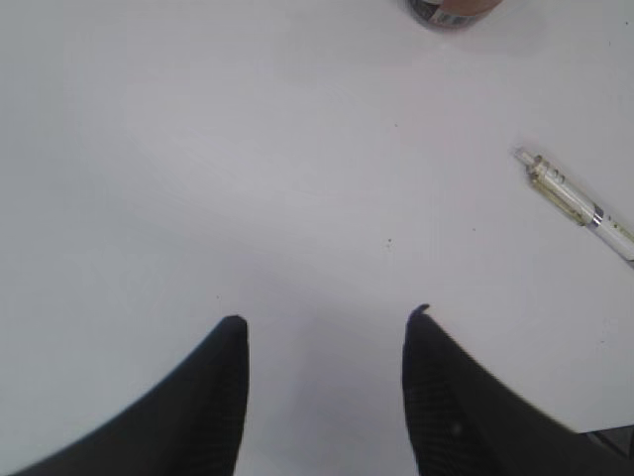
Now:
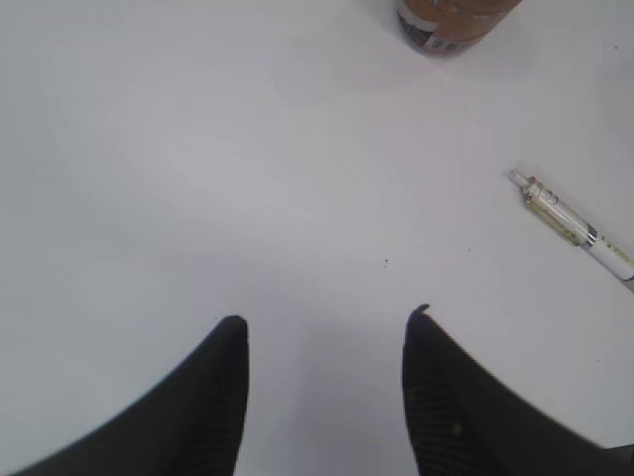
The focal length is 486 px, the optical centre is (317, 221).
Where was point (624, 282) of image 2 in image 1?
[629, 262]
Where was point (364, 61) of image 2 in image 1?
[368, 36]
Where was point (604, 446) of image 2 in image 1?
[606, 426]
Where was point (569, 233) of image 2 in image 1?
[574, 213]
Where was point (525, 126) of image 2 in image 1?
[532, 103]
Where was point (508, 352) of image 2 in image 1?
[511, 332]
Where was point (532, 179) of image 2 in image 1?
[539, 158]
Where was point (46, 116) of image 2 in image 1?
[42, 91]
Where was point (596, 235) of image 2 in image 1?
[603, 215]
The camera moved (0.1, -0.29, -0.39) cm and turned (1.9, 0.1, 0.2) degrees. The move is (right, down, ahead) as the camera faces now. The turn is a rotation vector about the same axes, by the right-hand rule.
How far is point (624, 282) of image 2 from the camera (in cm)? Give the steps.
Same point in image 1: (629, 262)
Lens distortion: small
Without the rotation = (629, 262) rotated by (-1.9, -0.1, -0.2) degrees = (629, 277)
Disparity in x = 629 - 624 = 5 px, too small to triangulate
Estimated depth: about 29.4 cm
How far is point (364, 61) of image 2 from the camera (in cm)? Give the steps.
Same point in image 1: (368, 36)
Lens distortion: small
Without the rotation = (368, 36) rotated by (-1.9, -0.1, -0.2) degrees = (366, 54)
Disparity in y = 54 - 61 = -7 px, too small to triangulate
Estimated depth: about 28.6 cm
